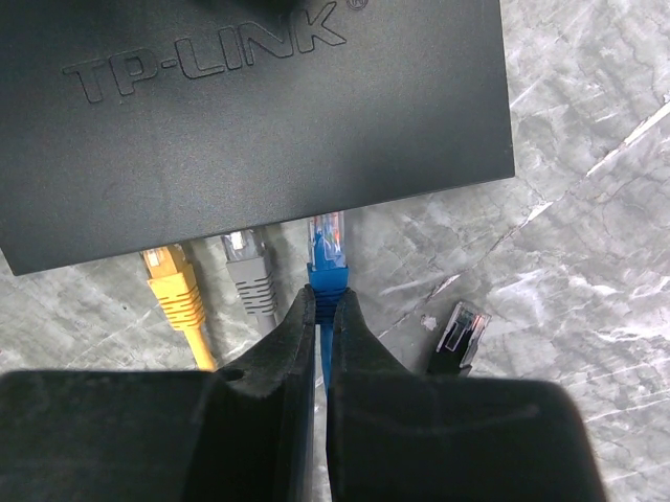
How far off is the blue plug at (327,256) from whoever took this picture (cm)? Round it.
14
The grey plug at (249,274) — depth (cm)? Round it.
14
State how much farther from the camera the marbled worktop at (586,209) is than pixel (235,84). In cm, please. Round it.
3
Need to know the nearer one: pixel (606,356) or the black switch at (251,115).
black switch at (251,115)
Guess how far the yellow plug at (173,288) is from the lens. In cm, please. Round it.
14
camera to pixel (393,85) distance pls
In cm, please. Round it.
11
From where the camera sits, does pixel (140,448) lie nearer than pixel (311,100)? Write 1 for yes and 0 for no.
1
